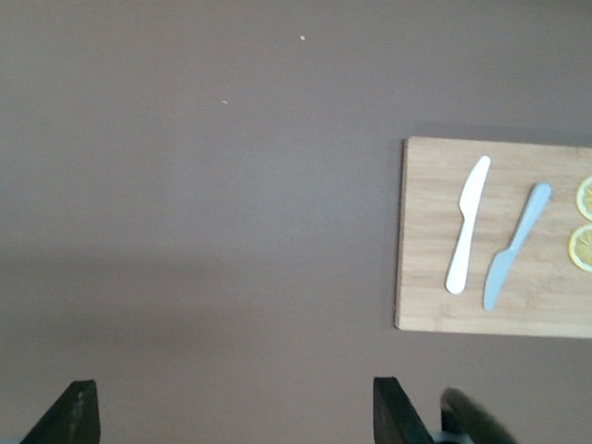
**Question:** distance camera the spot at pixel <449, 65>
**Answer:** around 0.598 m

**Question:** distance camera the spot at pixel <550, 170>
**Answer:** around 0.601 m

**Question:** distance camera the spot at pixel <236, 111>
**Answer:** around 0.570 m

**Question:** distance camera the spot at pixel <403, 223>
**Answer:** around 0.583 m

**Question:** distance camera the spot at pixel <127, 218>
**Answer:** around 0.558 m

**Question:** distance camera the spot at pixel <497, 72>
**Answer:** around 0.604 m

